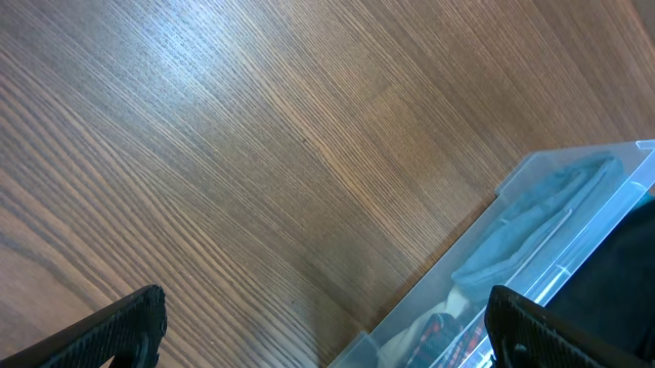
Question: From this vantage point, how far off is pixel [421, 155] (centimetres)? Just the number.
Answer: 33.6

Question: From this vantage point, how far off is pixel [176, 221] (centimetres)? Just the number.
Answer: 29.0

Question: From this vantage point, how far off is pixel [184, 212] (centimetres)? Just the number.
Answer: 29.0

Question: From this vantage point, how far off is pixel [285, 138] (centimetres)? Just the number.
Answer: 30.3

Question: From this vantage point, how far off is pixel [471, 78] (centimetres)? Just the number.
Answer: 34.0

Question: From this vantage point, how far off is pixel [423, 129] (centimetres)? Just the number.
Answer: 33.3

